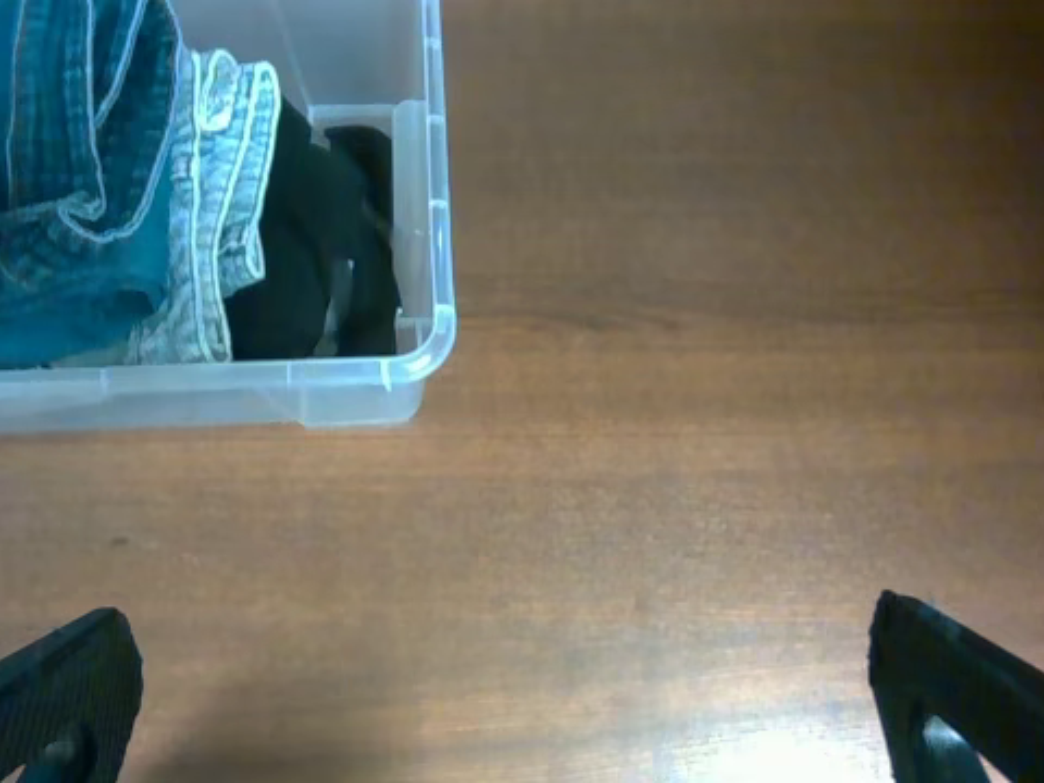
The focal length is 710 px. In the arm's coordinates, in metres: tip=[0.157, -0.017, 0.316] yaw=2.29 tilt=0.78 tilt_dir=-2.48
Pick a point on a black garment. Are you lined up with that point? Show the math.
Black garment: at (327, 216)
Going straight down, the gripper lands at: (440, 647)
Offset right in the image ≈ -0.069 m
Offset up in the image ≈ 0.223 m
Image right, in the arm's axes = (cos(yaw), sin(yaw)) = (cos(2.29), sin(2.29)) = (-0.659, 0.752)
Image up, in the arm's axes = (-sin(yaw), cos(yaw)) = (-0.752, -0.659)
Move = offset right × image right + offset up × image up = -0.069 × (-0.659, 0.752) + 0.223 × (-0.752, -0.659) = (-0.122, -0.199) m
Target = tip + move = (0.157, -0.017) + (-0.122, -0.199) = (0.035, -0.216) m
Length of the move = √((-0.122)² + (-0.199)²) = 0.233 m
Lined up (within 0.02 m)? 0.233 ≥ 0.02, so no
